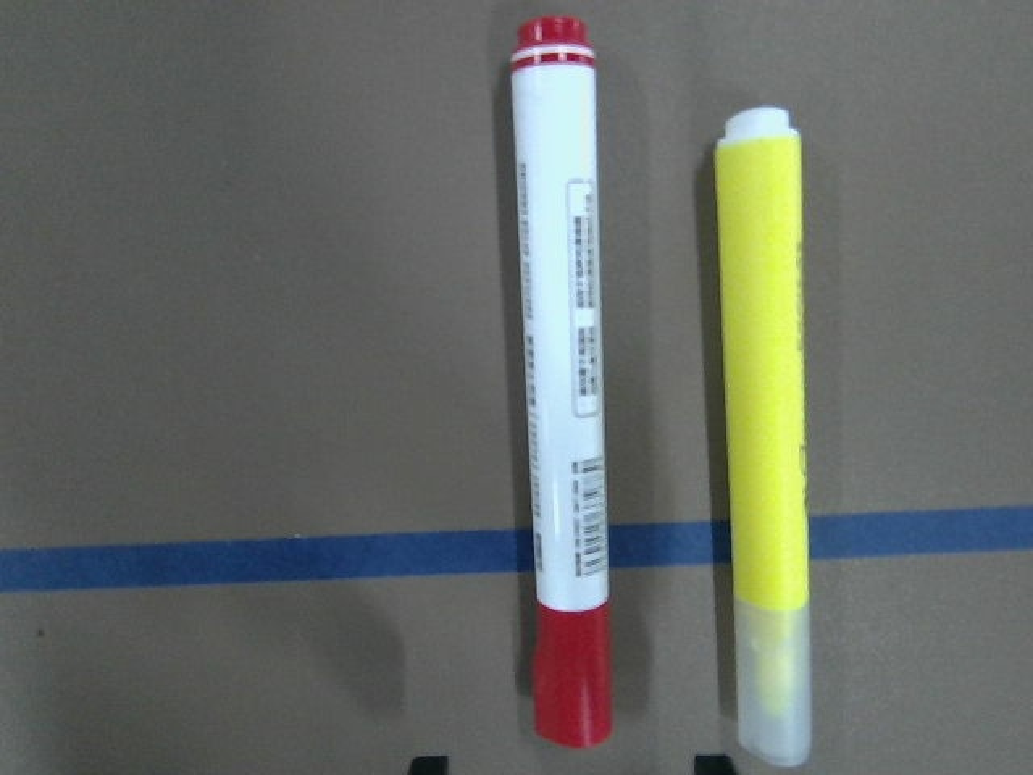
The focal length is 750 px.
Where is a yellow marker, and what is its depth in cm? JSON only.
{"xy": [762, 406], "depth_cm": 14.4}
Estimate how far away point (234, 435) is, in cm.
15.8
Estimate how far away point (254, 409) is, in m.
0.16
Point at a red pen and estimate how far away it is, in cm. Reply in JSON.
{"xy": [565, 406], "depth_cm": 14.3}
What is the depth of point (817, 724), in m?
0.17
